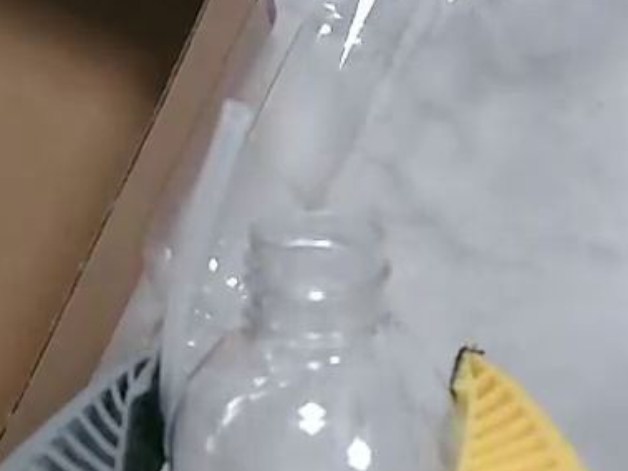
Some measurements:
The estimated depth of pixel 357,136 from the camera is 20.1 cm.
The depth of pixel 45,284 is 20.3 cm.
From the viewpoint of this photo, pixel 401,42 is 20.1 cm away.
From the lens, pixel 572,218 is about 19.9 cm away.
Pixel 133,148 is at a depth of 20.3 cm.
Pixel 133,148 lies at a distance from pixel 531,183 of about 10.6 cm.
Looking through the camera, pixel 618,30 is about 20.1 cm away.
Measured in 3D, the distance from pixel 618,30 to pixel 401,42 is 5.4 cm.
